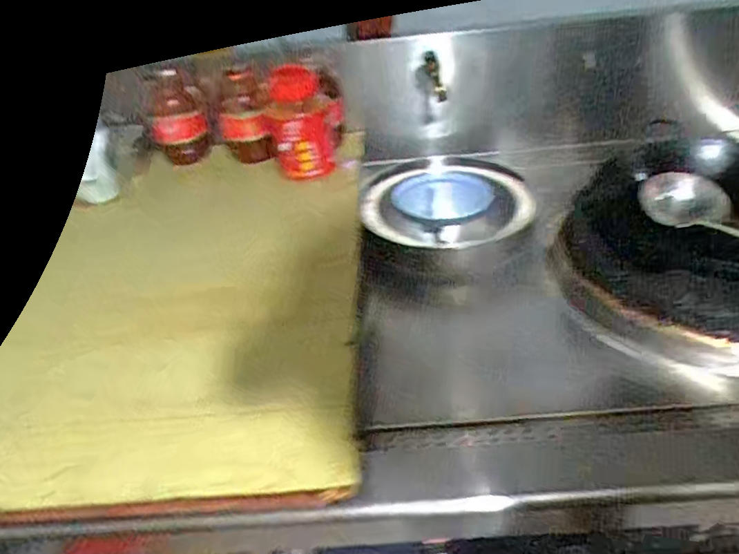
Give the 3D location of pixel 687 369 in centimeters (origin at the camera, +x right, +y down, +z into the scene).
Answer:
(39.1, 11.4, 65.7)

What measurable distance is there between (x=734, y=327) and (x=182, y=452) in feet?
2.05

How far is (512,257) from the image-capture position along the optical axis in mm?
812

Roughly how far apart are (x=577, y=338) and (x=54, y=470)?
2.004ft

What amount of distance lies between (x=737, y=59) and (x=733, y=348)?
1.585 feet

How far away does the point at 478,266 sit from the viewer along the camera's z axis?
79.6cm

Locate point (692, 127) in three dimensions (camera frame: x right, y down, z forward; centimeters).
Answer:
(58.3, -27.0, 96.5)

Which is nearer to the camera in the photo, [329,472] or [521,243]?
[329,472]

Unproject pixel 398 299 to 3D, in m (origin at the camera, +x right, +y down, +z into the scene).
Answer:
(0.047, 0.036, 0.854)

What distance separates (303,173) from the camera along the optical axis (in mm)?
829

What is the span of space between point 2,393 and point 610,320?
72.6cm

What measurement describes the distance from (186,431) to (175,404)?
3.8 cm

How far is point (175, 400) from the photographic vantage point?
519mm

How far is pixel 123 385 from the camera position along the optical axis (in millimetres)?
549

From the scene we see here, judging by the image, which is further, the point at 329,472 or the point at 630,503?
the point at 630,503

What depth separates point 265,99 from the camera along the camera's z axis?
33.18 inches

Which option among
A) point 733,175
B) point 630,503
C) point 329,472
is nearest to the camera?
point 329,472

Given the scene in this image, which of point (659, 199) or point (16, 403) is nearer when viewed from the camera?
point (16, 403)

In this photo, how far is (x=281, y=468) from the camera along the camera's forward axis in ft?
1.48

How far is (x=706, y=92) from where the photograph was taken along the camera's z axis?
88.1 centimetres

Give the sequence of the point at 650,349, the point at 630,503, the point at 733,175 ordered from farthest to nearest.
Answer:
the point at 733,175, the point at 650,349, the point at 630,503

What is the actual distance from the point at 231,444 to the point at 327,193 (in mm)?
469

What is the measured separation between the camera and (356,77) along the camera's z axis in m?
1.02
